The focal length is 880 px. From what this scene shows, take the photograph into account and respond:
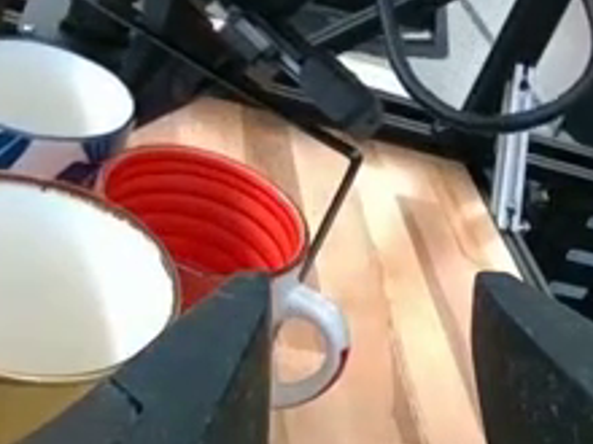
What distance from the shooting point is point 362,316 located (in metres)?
0.585

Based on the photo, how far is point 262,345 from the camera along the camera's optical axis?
9.0cm

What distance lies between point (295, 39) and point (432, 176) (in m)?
0.426

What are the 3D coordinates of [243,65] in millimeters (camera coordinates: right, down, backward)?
(-24, -71, -394)

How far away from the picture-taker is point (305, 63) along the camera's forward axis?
0.374 m

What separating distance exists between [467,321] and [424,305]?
0.033 m

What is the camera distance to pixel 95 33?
71.0 centimetres

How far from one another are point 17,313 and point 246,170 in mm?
129

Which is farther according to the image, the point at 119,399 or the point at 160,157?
the point at 160,157

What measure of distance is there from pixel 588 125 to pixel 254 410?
3.219 m

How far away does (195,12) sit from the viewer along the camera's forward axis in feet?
1.250

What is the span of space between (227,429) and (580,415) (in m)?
0.030

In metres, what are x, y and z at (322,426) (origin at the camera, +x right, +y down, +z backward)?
(0.014, 0.112, -0.489)

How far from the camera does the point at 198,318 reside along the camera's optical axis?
0.295 feet

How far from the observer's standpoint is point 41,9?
0.724 metres

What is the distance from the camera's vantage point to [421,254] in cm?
67.6

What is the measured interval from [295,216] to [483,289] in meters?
0.260

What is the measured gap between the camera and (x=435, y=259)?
67.5cm

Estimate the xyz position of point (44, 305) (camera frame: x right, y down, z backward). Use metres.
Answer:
(-0.080, 0.026, -0.281)
